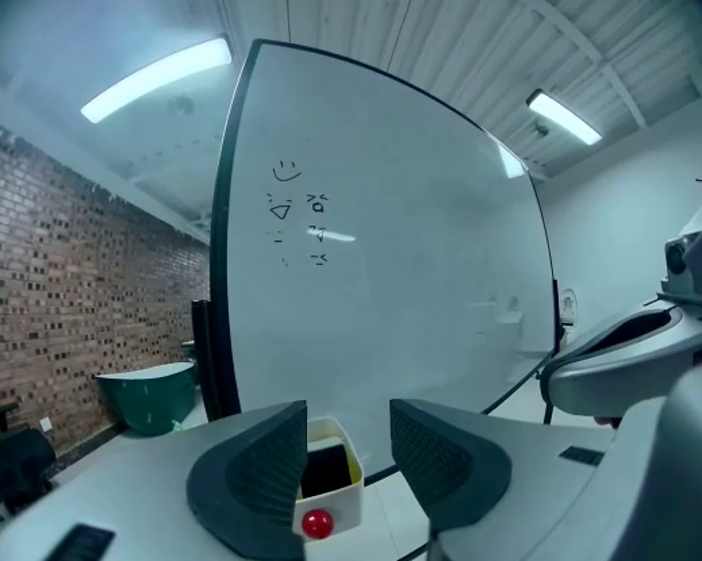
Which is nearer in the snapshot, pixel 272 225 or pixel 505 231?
pixel 272 225

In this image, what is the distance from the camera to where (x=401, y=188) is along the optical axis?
0.355 m

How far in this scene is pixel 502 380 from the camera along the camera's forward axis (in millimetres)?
427

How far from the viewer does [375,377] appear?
11.04 inches

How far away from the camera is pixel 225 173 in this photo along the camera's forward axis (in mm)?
237

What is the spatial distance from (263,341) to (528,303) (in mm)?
750

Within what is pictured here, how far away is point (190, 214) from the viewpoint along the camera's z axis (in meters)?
2.851

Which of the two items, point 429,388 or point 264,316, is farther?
point 429,388

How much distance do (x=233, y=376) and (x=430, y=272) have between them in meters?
0.345

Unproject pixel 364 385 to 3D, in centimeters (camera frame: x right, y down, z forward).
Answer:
(1.9, 15.3, 27.2)

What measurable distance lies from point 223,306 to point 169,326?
300.0 cm

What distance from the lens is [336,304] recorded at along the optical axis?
274mm

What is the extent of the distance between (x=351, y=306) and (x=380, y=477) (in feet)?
0.982

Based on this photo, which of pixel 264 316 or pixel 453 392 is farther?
pixel 453 392

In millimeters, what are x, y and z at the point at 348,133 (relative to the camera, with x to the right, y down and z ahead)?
(-6, -264, 327)

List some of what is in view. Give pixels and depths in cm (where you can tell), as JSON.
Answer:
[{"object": "eraser", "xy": [328, 469], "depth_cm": 16.2}, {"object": "large white whiteboard", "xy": [383, 265], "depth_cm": 31.4}, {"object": "small round red knob", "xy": [317, 522]}]

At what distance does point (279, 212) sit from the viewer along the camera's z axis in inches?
10.26

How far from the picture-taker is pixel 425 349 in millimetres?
326
